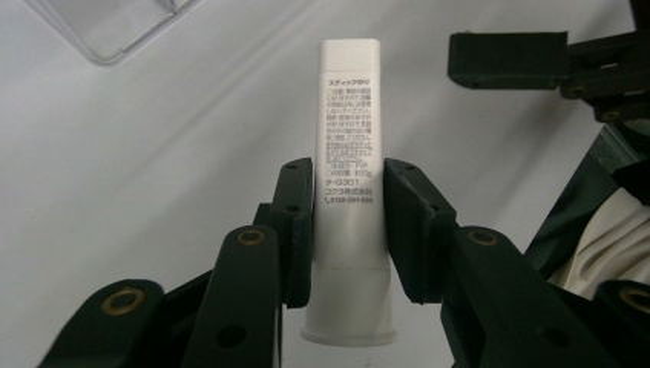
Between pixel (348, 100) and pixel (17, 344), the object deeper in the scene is pixel (17, 344).
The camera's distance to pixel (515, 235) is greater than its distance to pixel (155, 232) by 0.05m.
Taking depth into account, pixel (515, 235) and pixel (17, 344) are 0.24m apart.
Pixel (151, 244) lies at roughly 0.14m from the camera.
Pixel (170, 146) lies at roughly 0.15m from the camera.
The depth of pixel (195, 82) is 0.16m.
